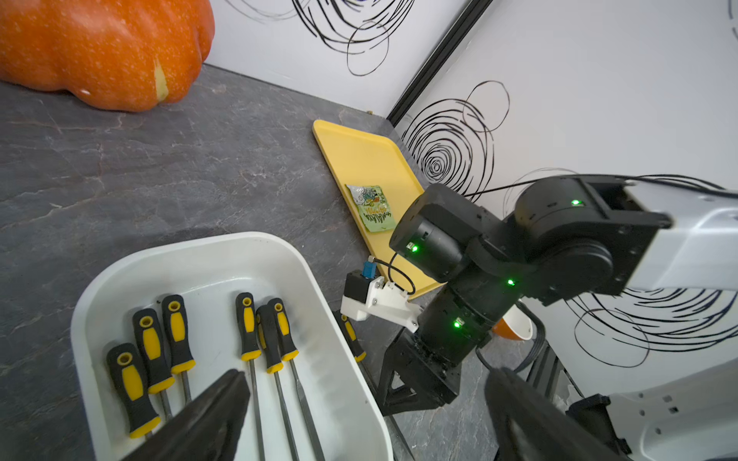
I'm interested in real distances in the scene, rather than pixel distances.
the spot at column 563, row 60 ↔ the spot at column 444, row 100 distance ... 11 inches
estimated 3D distance, the spot at column 365, row 337 to the spot at column 282, row 360 ... 5 inches
measured depth of the spot at column 68, row 258 ... 8 inches
depth of the spot at column 563, row 60 ... 22 inches
sensor-to-spot at column 365, row 337 distance ... 13 inches
depth reading for the spot at column 444, row 100 ... 30 inches
depth at the spot at column 282, row 360 ... 10 inches
